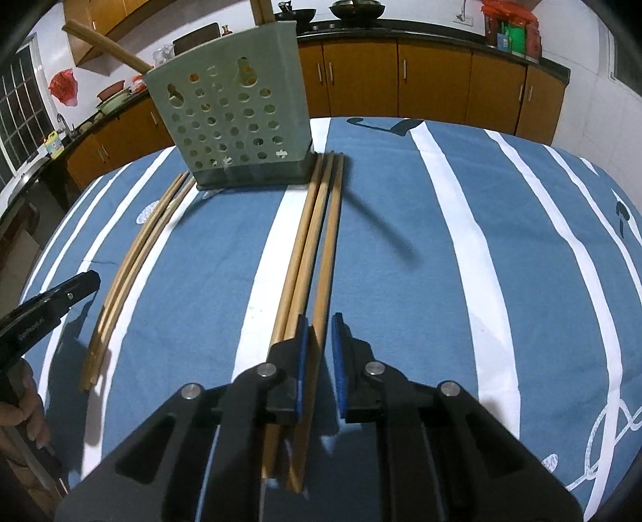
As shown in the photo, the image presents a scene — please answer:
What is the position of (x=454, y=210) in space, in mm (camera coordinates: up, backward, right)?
(42, -175, 109)

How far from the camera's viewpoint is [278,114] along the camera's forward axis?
0.163 m

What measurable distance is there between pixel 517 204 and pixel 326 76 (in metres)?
1.256

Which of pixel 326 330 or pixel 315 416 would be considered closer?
pixel 315 416

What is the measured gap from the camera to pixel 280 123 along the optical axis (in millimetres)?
170

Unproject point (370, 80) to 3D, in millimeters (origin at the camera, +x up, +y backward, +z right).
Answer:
(945, -1017, 264)

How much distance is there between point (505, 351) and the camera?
0.105 meters

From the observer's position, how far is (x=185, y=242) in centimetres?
19.1

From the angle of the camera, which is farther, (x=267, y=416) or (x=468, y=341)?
(x=468, y=341)

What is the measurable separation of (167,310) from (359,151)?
23.3cm

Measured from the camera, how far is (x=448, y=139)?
0.827ft

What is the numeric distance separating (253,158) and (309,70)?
120.5cm

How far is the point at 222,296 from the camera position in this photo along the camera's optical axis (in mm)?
153

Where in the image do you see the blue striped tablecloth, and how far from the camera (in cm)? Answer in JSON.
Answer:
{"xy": [401, 281], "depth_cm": 14.4}

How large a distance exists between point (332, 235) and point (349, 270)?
3.0 centimetres

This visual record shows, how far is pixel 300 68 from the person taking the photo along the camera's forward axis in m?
0.159

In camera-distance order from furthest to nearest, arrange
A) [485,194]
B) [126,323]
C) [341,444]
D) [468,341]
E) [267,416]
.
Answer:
[485,194] → [126,323] → [468,341] → [341,444] → [267,416]

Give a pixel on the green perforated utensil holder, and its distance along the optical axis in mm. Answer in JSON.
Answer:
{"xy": [228, 120], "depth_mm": 169}

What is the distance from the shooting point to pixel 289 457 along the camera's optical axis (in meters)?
0.089
